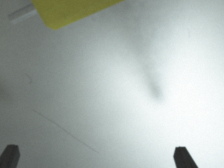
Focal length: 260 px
the surface at (26, 111) distance from the surface at (118, 79) - 5.9 cm
the surface at (220, 153) distance from the surface at (162, 88) - 6.9 cm
the surface at (48, 157) distance from the surface at (167, 157) - 8.1 cm
the surface at (162, 88) distance to camera - 14.5 cm
depth margin the surface at (133, 145) over the surface at (118, 79) - 2.8 cm
farther target (the surface at (167, 157), the surface at (26, 111)) - the surface at (167, 157)
the surface at (48, 157) distance to camera - 17.5 cm
